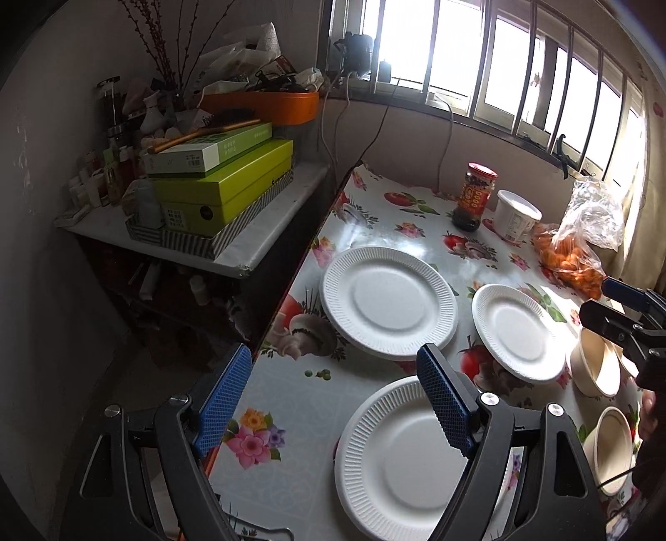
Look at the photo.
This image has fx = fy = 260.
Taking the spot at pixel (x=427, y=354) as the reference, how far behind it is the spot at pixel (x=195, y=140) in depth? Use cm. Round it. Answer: 24 centimeters.
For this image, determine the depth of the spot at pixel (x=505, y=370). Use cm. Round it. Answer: 24 centimeters.
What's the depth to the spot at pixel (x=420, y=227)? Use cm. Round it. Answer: 46 centimeters.
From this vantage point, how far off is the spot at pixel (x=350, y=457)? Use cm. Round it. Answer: 17 centimeters.
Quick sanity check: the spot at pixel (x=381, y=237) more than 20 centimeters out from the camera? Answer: Yes.
